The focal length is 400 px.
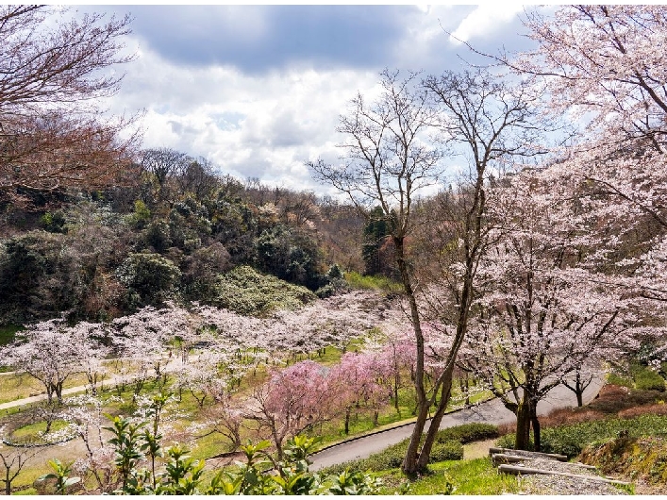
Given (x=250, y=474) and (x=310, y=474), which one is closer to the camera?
(x=250, y=474)

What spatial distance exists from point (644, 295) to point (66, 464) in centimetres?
676

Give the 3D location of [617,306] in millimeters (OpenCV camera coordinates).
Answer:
(5083, 1005, 7150)

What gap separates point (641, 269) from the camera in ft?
22.7

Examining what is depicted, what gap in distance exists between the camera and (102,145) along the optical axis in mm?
5000

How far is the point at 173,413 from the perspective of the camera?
1695 cm

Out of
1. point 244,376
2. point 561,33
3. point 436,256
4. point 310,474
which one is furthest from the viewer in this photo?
point 244,376

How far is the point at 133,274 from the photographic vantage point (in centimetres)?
2727

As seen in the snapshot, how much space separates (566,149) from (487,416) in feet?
47.4

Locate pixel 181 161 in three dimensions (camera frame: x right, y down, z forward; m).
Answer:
(-16.62, -9.65, 43.77)

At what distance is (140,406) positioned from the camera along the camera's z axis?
14.8 metres

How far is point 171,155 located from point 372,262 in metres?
24.6

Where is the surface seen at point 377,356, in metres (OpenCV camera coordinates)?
(2.34, 5.60, 21.09)

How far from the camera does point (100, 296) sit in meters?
25.1

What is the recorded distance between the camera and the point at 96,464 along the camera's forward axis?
10.7m

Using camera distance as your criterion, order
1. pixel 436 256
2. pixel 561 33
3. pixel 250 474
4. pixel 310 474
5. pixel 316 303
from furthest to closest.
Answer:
pixel 316 303, pixel 436 256, pixel 561 33, pixel 310 474, pixel 250 474

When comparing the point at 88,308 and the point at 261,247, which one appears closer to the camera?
the point at 88,308

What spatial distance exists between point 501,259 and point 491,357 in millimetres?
2339

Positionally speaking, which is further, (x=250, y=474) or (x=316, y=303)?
(x=316, y=303)

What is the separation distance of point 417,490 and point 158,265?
2549 centimetres

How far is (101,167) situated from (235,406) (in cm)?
1287

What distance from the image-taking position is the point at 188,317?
25.8 m

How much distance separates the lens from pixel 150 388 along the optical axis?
19.6 m
